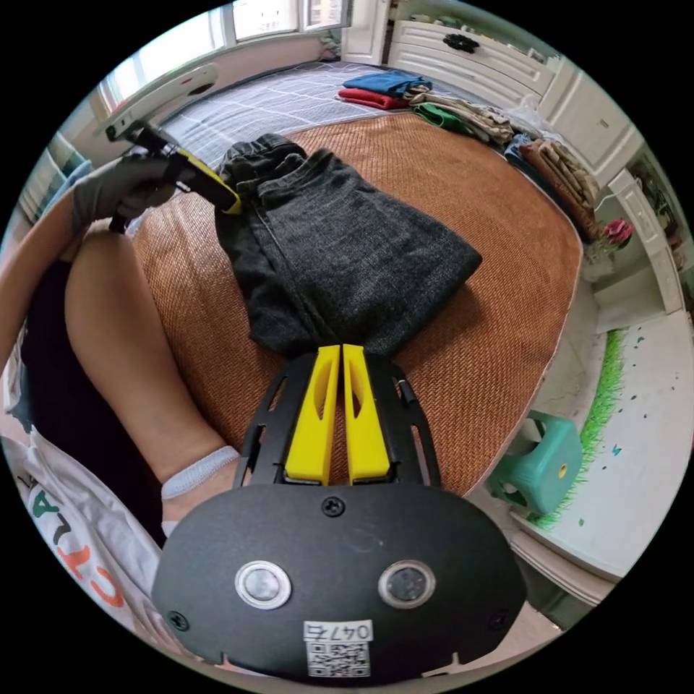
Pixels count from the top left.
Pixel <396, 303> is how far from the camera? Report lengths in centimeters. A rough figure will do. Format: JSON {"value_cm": 18}
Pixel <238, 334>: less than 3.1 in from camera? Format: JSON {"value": false}
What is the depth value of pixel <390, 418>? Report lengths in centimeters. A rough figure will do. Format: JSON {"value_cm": 8}
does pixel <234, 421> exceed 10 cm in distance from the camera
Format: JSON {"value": true}
